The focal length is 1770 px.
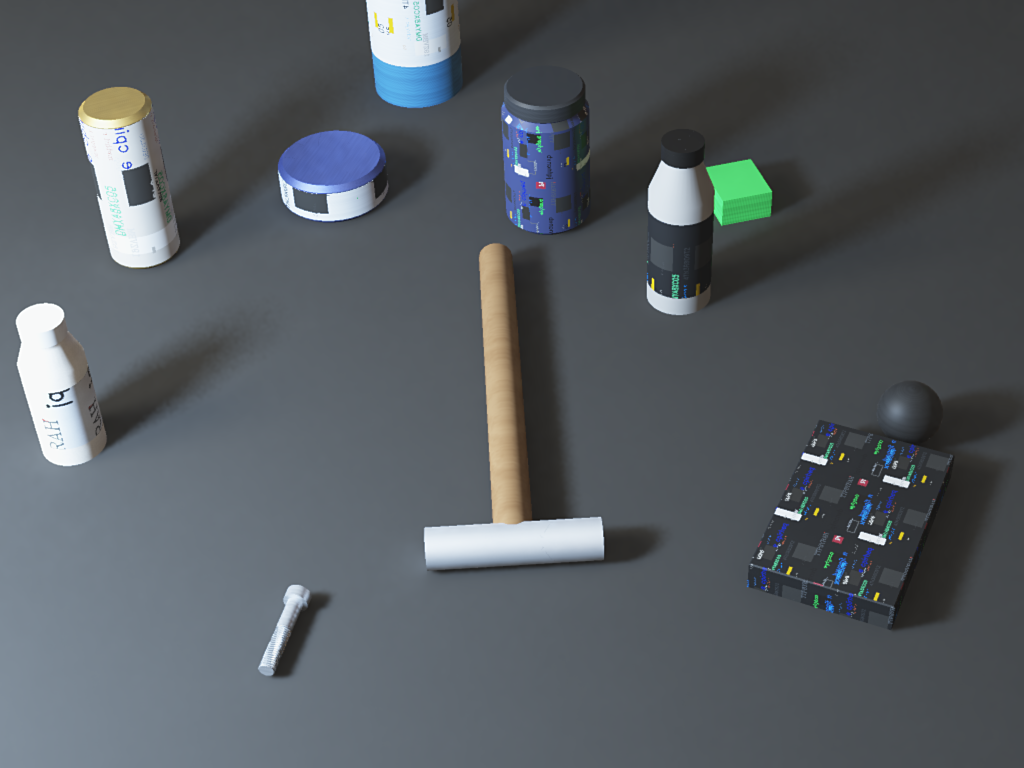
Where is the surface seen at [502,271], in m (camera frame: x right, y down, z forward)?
(-0.007, -0.082, 1.293)

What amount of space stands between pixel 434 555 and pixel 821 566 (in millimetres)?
236

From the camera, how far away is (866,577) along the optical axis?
1.060m

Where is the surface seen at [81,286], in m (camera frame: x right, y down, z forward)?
(-0.326, -0.074, 1.340)

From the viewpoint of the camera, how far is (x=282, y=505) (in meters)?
1.155

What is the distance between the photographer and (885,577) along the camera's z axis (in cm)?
105.9

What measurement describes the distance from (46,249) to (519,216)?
36.9 cm

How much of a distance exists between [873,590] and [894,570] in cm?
2.2

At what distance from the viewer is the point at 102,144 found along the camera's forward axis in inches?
50.18

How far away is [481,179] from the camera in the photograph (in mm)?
1425

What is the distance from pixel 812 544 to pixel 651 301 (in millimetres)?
277

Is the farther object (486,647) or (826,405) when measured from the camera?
(826,405)

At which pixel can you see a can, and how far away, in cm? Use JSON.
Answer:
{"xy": [333, 176], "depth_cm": 137.5}

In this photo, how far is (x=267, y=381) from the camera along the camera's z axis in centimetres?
124.9

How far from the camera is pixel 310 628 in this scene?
42.32 inches

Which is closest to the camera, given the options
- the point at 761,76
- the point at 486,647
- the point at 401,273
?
the point at 486,647

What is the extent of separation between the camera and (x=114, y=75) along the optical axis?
1.568m

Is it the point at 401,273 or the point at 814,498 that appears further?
the point at 401,273

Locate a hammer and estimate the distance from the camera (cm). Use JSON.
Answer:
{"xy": [508, 455], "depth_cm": 114.5}
